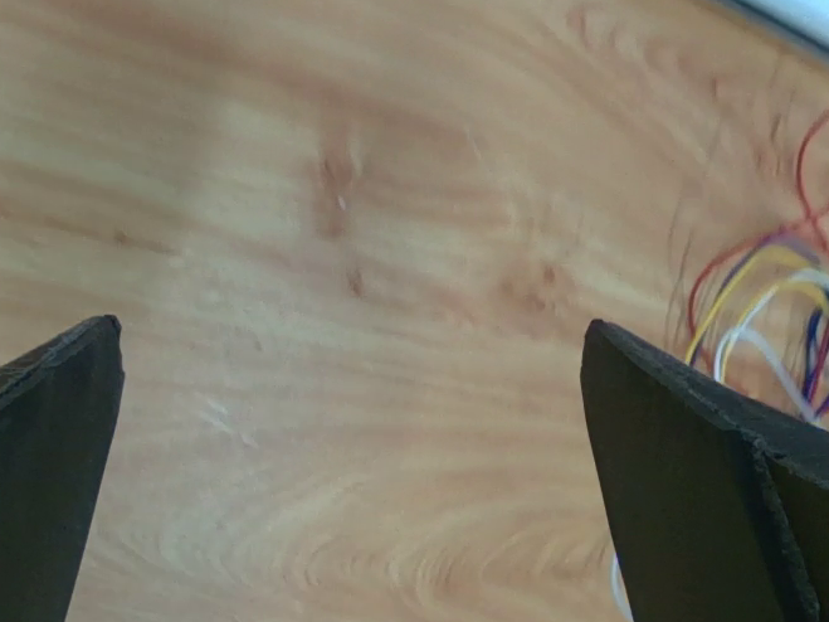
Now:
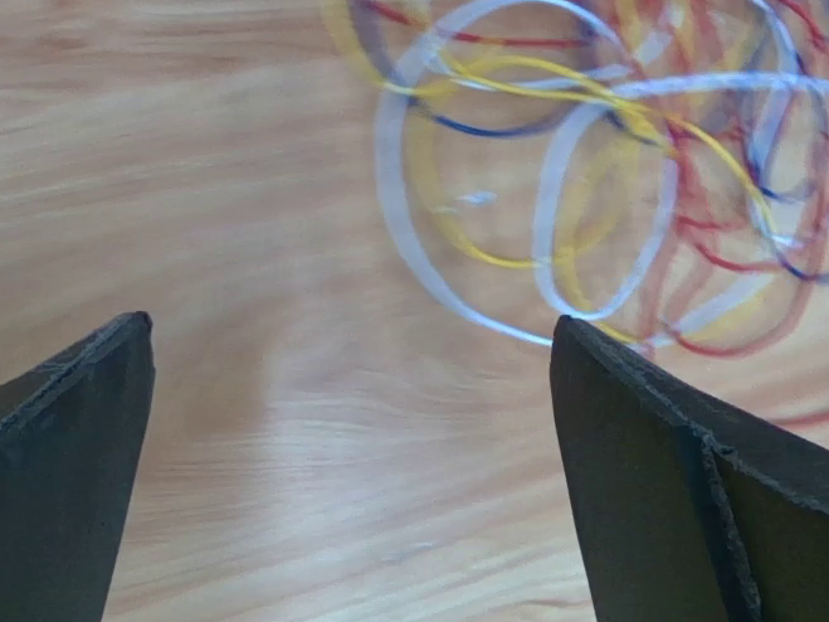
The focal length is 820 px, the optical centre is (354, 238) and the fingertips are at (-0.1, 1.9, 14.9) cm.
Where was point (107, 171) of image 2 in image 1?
[524, 393]
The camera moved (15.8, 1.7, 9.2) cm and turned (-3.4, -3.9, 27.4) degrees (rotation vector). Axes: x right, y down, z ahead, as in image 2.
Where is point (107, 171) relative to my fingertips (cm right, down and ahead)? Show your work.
In image 1: (524, 393)
Lens distortion: small
With the camera's turn undone = (524, 393) rotated by (3.4, 3.9, -27.4) degrees = (622, 238)
Disparity in x = 622 - 107 = 515 px
Pixels from centre = 622 - 354 = 268 px
Depth = (focal length * move right - pixels from centre * move ahead) / disparity = (820 * 15.8 - 268 * 9.2) / 515 = (12956 - 2465.6) / 515 = 10490.4 / 515 = 20.4 cm
Right of the camera = (x - centre x) * depth / focal length = (107 - 354) * 20.4 / 820 = -6.1 cm
Down from the camera = (y - centre y) * depth / focal length = (171 - 238) * 20.4 / 820 = -1.7 cm
From the fingertips = (right, down, depth) - fingertips = (-6.1, -1.7, 20.4) - (-0.1, 1.9, 14.9) = (-6.0, -3.6, 5.5) cm
Between the fingers? no
